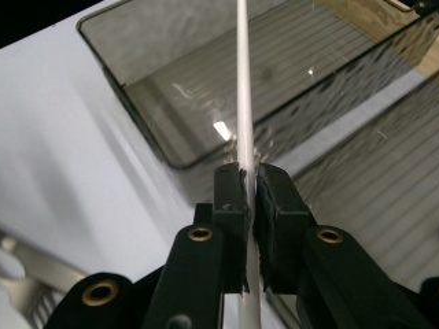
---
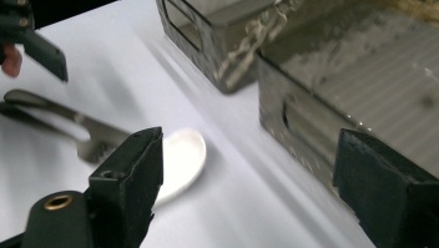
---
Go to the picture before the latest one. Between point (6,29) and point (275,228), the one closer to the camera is point (275,228).
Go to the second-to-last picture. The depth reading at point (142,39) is eleven inches.
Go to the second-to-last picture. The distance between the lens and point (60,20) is fourteen inches.
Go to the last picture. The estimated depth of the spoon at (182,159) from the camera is eight inches.
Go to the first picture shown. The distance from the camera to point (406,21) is eleven inches.
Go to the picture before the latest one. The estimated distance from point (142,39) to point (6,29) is nine inches.
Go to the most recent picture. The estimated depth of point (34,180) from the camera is nine inches.
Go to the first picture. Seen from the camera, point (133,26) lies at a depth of ten inches.
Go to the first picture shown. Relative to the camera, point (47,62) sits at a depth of thirteen inches.
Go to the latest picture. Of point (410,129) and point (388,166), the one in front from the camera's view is point (388,166).
